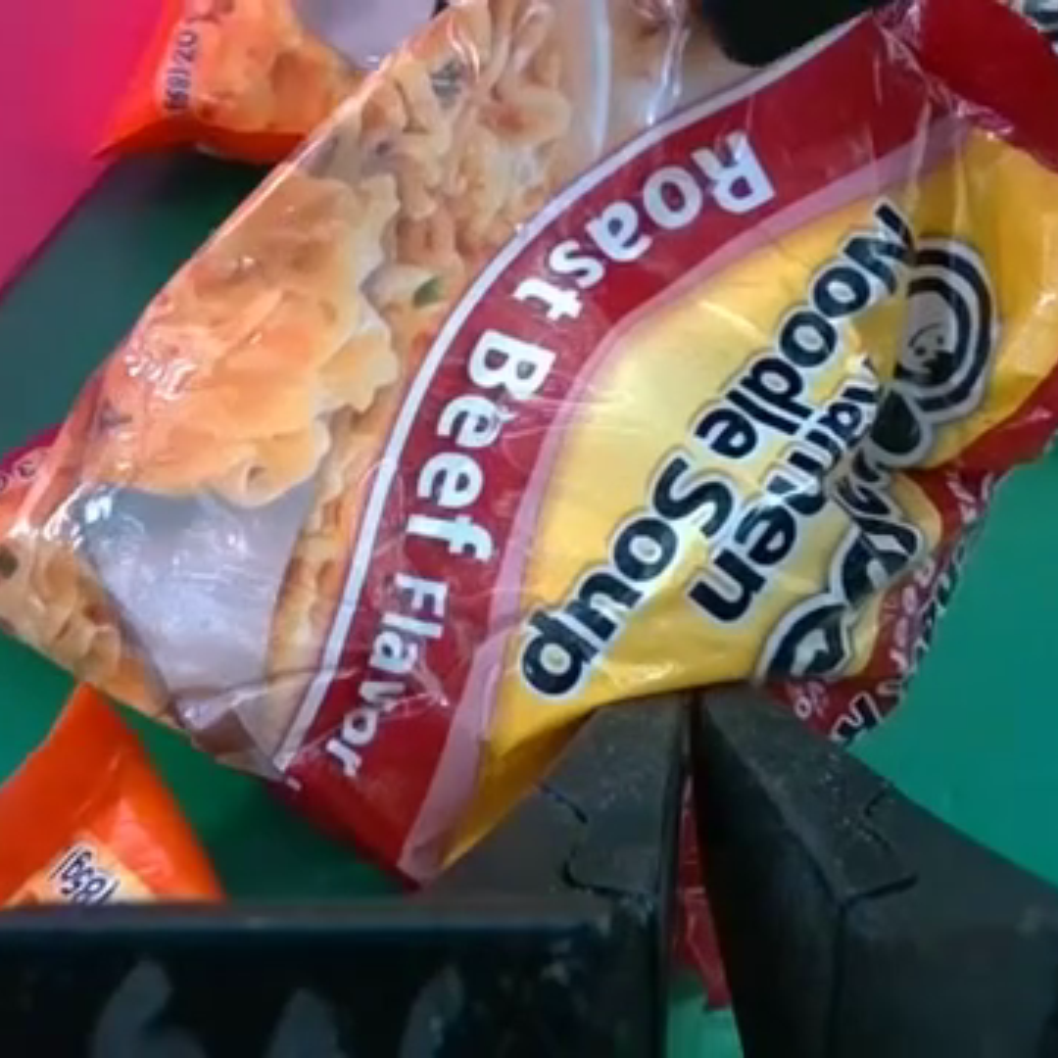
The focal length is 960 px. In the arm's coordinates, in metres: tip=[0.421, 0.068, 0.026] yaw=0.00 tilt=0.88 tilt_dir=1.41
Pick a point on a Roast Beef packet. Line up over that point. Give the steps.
Roast Beef packet: pixel (621, 442)
Where the gripper would land: (687, 703)
Offset right in the image ≈ -0.012 m
Offset up in the image ≈ 0.020 m
Image right, in the arm's axes = (cos(yaw), sin(yaw)) = (cos(0.00), sin(0.00)) = (1.000, 0.000)
Image up, in the arm's axes = (-sin(yaw), cos(yaw)) = (0.000, 1.000)
Move = offset right × image right + offset up × image up = -0.012 × (1.000, 0.000) + 0.020 × (0.000, 1.000) = (-0.012, 0.020) m
Target = tip + move = (0.421, 0.068) + (-0.012, 0.020) = (0.409, 0.088) m
Length of the move = √((-0.012)² + 0.020²) = 0.023 m
Lined up before the move (within 0.02 m)? 0.023 ≥ 0.02, so no
